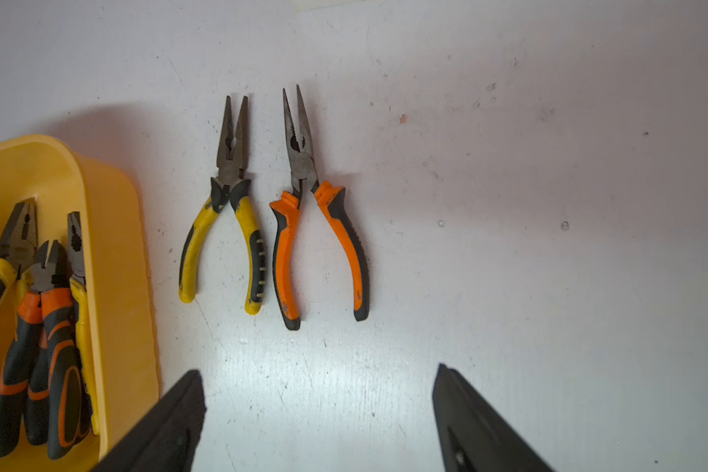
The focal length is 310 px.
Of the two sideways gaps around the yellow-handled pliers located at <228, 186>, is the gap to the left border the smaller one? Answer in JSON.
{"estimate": "yes"}

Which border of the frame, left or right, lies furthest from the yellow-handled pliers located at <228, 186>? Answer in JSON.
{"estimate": "right"}

